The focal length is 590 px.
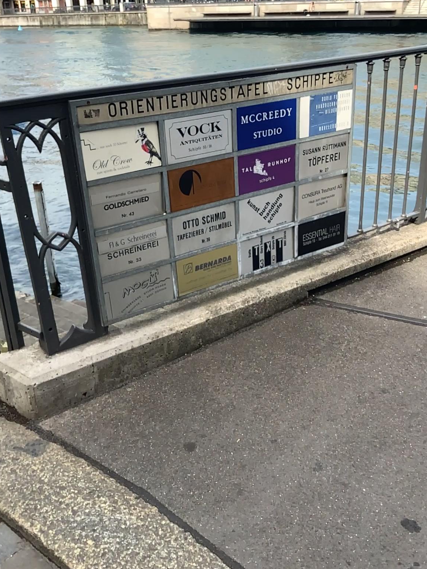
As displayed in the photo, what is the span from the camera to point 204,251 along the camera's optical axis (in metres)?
2.65

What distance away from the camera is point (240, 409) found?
7.67 feet

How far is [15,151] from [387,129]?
194 cm

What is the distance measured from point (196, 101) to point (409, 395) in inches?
56.5

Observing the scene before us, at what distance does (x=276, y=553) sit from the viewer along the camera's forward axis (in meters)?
1.73

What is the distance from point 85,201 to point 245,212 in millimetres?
780

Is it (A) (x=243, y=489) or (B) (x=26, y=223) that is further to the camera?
(B) (x=26, y=223)

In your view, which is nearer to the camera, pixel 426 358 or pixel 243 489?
pixel 243 489

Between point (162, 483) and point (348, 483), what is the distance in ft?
2.02

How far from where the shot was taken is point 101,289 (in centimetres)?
238

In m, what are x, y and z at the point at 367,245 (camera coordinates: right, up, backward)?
(0.85, 0.22, -3.25)

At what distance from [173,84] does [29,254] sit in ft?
2.81

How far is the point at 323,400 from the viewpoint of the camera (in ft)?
7.64

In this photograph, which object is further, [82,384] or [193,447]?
[82,384]

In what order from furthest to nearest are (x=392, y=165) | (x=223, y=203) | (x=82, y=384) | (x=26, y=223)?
(x=392, y=165) > (x=223, y=203) > (x=82, y=384) > (x=26, y=223)

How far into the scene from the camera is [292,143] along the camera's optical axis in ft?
8.86

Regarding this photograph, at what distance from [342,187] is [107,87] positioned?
136 cm

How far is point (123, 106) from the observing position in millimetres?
2210

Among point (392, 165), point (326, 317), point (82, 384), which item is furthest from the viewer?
point (392, 165)

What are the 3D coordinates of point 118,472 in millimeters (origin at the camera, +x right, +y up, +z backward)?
(-330, -652, -2084)

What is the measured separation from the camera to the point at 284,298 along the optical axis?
2.94 m

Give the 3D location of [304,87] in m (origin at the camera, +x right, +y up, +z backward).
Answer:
(0.41, 0.89, -2.63)

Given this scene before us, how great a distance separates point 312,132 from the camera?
2.74m
